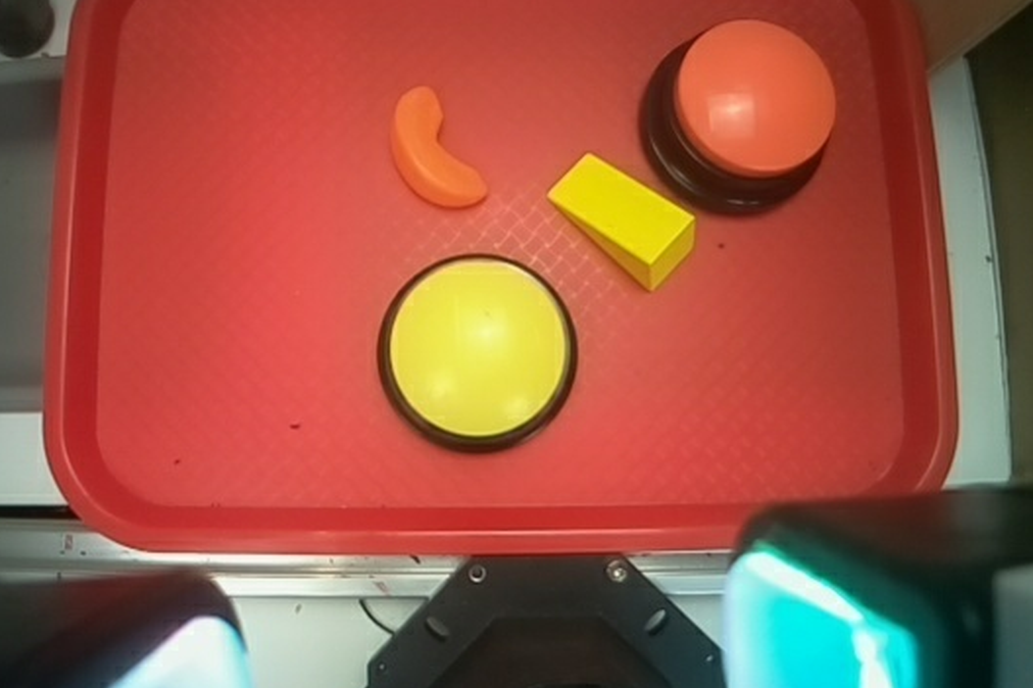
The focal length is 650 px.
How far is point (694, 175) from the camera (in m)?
0.29
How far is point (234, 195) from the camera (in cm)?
30.3
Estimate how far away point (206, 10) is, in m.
0.31
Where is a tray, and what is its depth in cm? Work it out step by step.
Pixel: (242, 232)
Opposite edges: (55, 232), (941, 232)
Apparent size = 941 - 55 = 886 px
Real size ~ 41.3 cm
Depth = focal length * real size / apparent size = 650 * 41.3 / 886 = 30.3 cm
